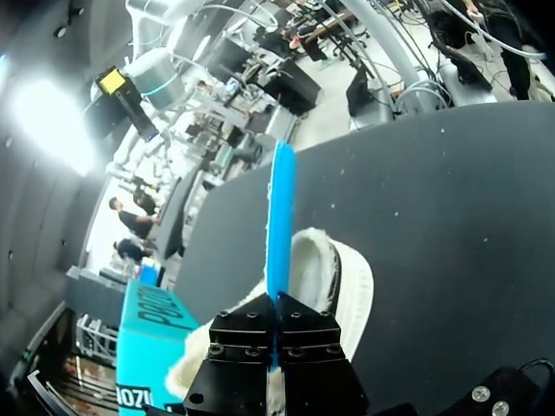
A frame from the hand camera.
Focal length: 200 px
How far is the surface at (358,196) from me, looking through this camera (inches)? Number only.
7.7
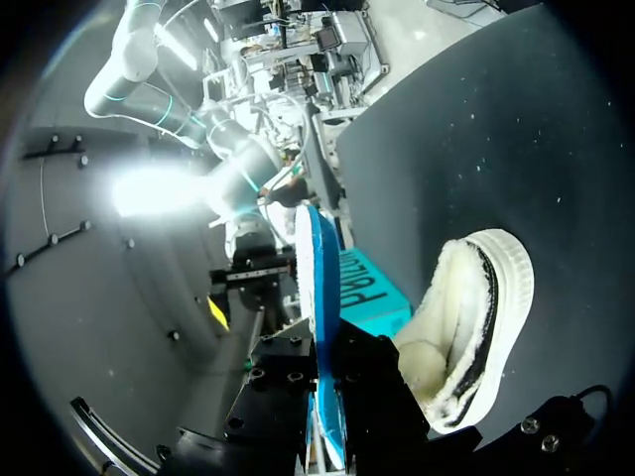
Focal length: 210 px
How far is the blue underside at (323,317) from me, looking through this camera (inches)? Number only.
3.5
